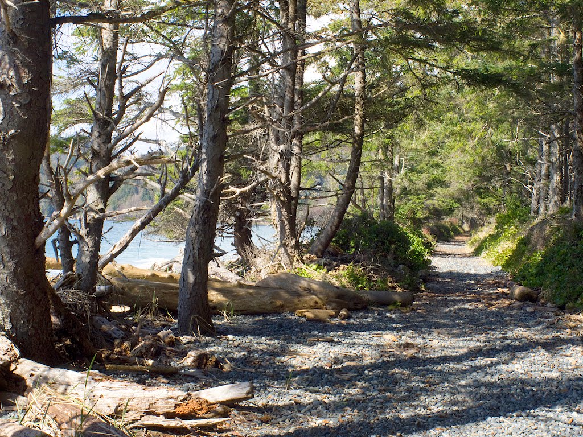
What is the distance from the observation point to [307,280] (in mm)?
8773

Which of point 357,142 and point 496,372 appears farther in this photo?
point 357,142

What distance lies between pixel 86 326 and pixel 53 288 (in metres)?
0.53

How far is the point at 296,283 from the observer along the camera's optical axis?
8.81m

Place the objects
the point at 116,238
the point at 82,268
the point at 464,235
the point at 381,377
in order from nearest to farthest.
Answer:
the point at 381,377 < the point at 82,268 < the point at 116,238 < the point at 464,235

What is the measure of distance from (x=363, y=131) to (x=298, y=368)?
7.86m

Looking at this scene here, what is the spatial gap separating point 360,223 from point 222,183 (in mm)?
8281

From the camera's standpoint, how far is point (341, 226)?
45.8 feet

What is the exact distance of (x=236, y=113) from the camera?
1410 centimetres

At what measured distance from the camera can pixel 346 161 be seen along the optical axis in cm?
1255

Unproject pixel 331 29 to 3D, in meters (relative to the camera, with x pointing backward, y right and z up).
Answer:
(-12.21, 1.02, 4.80)

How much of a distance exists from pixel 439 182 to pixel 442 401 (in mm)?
30740

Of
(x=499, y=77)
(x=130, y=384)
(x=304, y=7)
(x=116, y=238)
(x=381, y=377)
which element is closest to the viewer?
(x=130, y=384)

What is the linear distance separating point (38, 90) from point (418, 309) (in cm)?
753

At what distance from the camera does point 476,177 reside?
27938 millimetres

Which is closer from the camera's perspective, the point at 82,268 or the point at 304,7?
the point at 82,268

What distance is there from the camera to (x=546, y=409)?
4191mm

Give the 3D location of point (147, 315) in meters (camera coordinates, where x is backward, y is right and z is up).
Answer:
(-6.90, -2.08, -1.40)

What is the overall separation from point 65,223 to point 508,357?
5.49 meters

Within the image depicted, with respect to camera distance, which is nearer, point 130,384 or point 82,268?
point 130,384

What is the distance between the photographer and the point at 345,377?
16.6ft

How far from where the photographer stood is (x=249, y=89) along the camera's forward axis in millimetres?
13992

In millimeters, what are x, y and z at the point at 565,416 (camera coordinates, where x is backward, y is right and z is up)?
(-4016, 2290, -1656)
